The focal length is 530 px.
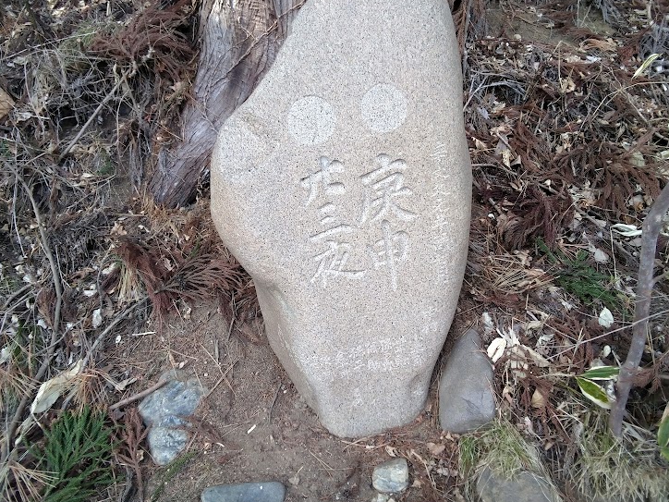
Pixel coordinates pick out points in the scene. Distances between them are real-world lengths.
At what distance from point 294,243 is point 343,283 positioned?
24cm

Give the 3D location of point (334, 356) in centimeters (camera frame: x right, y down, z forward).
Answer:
(0, 40, 201)

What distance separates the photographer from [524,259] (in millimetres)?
2387

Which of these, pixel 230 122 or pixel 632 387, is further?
pixel 632 387

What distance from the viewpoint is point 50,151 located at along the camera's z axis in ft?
9.16

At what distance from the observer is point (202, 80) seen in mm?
2690

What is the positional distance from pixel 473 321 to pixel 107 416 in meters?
1.61

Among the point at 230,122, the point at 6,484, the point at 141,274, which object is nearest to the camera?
the point at 230,122

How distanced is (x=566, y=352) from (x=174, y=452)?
1646mm

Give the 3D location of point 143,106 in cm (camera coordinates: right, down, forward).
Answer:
(-104, -78, 285)

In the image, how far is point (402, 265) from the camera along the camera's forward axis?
192cm

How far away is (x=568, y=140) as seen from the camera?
105 inches

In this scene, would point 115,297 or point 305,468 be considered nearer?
point 305,468

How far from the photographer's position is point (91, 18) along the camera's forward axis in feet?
9.74

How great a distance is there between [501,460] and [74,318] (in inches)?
77.2

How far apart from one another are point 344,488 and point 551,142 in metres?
1.91

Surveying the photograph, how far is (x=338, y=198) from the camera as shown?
1.83 m

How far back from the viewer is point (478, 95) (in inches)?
110

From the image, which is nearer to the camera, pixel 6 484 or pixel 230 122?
pixel 230 122

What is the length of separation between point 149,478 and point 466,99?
7.63ft

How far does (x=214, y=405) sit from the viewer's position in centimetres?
229

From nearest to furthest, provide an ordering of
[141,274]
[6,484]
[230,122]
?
[230,122] < [6,484] < [141,274]

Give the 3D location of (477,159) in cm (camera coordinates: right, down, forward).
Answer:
(72, -46, 264)
